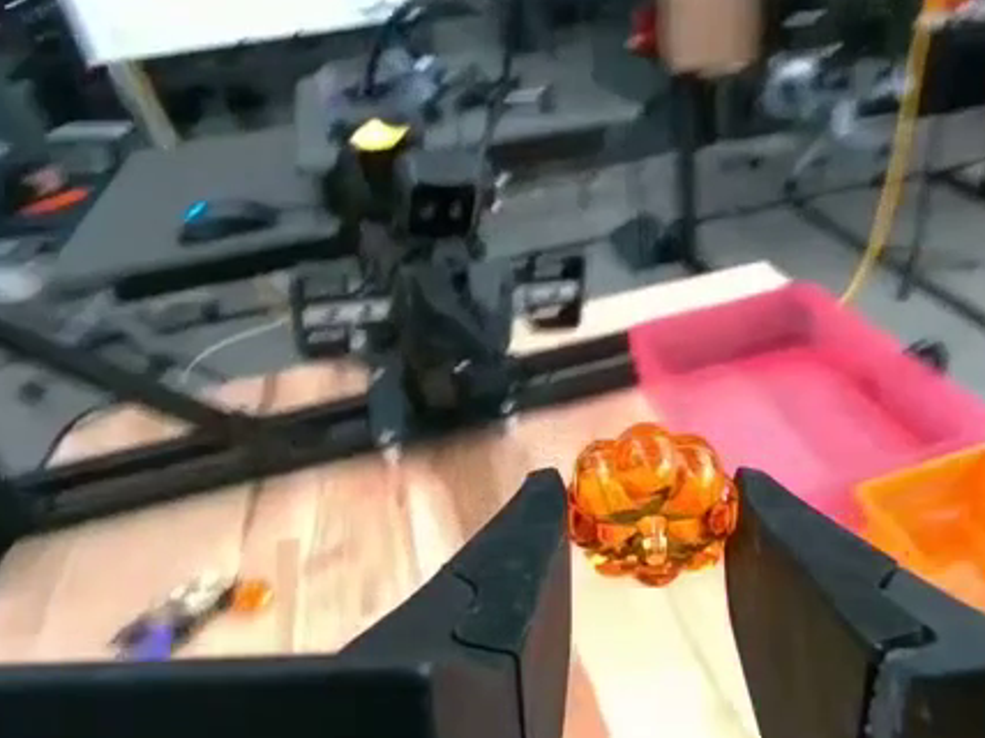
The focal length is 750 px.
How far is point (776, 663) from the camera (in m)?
0.082
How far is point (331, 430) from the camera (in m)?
0.656
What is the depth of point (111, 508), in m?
0.611
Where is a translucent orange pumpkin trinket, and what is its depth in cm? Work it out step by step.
Position in the image: (651, 492)
Edge pixels: (635, 576), (669, 435)
Size in pixels = sqrt((669 - 635)^2 + (576 - 435)^2) = 145 px
Actual size: about 2.0 cm
Depth = focal length * actual size / size in pixels = 750 * 2.0 / 145 = 10.3 cm
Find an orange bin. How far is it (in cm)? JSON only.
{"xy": [974, 522], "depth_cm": 51.3}
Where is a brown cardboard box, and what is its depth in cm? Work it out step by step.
Position in the image: (711, 10)
Edge pixels: (660, 19), (760, 19)
Size in pixels = 760 - 660 = 100 px
Actual size: about 29.1 cm
Depth = focal length * actual size / size in pixels = 750 * 29.1 / 100 = 218.2 cm
